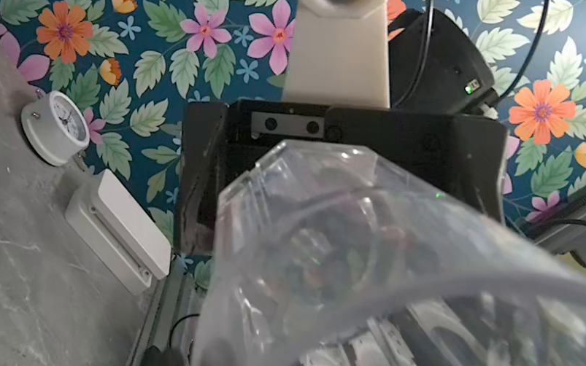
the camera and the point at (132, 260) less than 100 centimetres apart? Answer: yes
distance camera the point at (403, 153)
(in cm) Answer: 22.4 centimetres
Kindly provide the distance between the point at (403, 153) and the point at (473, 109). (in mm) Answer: 114 millimetres
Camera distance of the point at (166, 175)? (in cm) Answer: 76.5 centimetres
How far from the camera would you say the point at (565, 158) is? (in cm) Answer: 80.7 centimetres
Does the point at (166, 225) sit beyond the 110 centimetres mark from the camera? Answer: no
